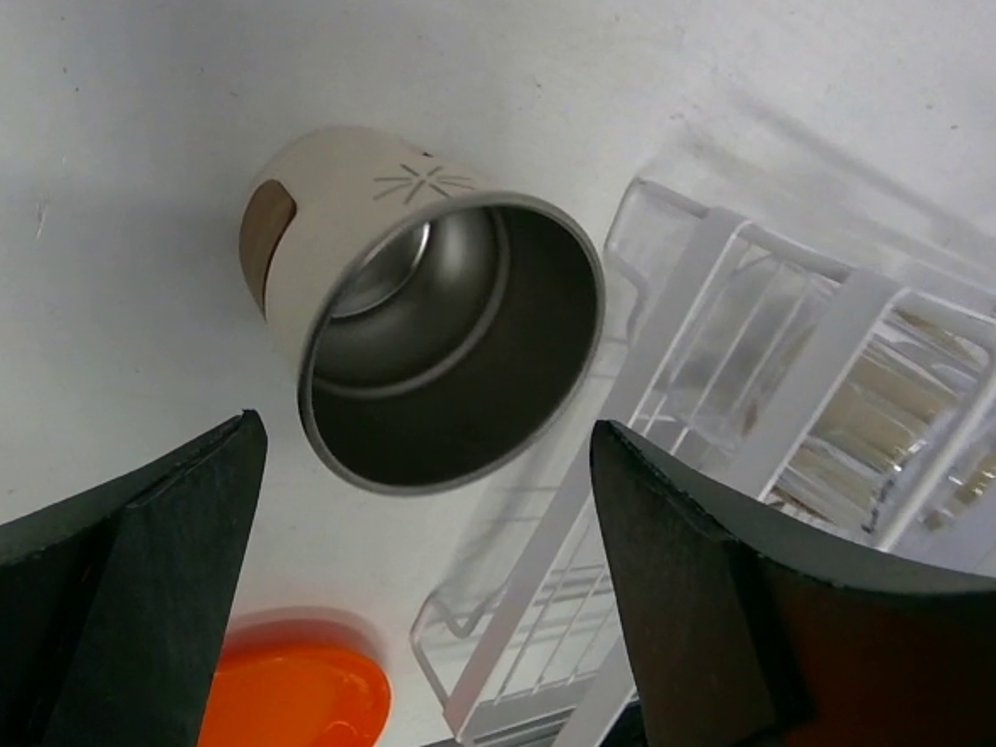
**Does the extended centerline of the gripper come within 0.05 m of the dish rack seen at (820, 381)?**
no

